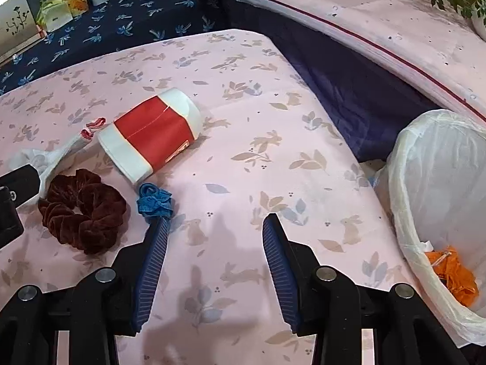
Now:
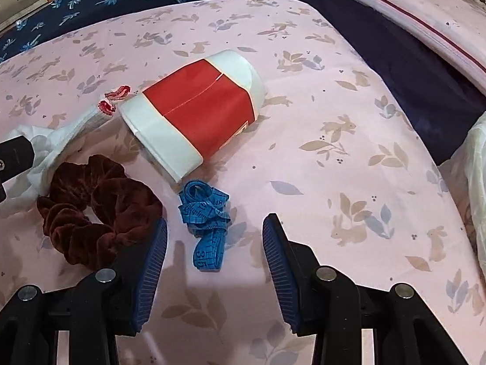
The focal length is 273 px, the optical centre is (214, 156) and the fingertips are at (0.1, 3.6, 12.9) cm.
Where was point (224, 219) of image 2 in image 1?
[167, 209]
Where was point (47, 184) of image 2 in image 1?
[45, 190]
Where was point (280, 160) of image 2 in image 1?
[215, 168]
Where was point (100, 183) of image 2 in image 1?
[83, 187]
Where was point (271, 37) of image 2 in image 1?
[222, 70]
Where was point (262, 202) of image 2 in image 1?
[198, 199]
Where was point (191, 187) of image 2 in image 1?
[144, 188]
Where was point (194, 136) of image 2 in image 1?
[147, 153]
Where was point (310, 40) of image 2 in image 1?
[255, 69]
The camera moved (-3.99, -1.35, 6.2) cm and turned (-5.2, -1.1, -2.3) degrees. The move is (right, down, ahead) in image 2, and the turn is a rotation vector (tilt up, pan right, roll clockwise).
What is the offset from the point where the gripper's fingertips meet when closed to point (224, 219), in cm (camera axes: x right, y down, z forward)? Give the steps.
Match in image 1: (167, 209)
Lens distortion: small
Without the rotation = (167, 209) rotated by (5.2, 1.1, 2.3) degrees = (171, 182)
Parallax in x = 171 - 224 = -53 px
Pixels from centre = 171 - 214 = -43 px
Depth = (focal length * move right - pixels from centre * move ahead) / parallax = (273 * (-3.99) - (-43) * 6.2) / (-53) = (-1089.27 - (-266.6)) / (-53) = -822.67 / (-53) = 15.5 cm
Right of the camera = (x - centre x) * depth / focal length = (224 - 214) * 15.5 / 273 = 0.6 cm
Down from the camera = (y - centre y) * depth / focal length = (219 - 156) * 15.5 / 273 = 3.6 cm
Offset = (right, down, depth) - fingertips = (0.6, 3.6, 15.5) - (0.1, 3.6, 12.9) = (0.5, 0.0, 2.6) cm
Between the fingers? no
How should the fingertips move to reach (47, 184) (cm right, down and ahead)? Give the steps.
Match in image 1: (45, 190)
Lens distortion: too large to triangulate
Depth ~ 15.1 cm
Right of the camera ~ -10.8 cm
Down from the camera ~ 1.8 cm
Offset = (right, down, depth) - fingertips = (-10.8, 1.8, 15.1) - (0.1, 3.6, 12.9) = (-10.9, -1.8, 2.2) cm
Between the fingers? no
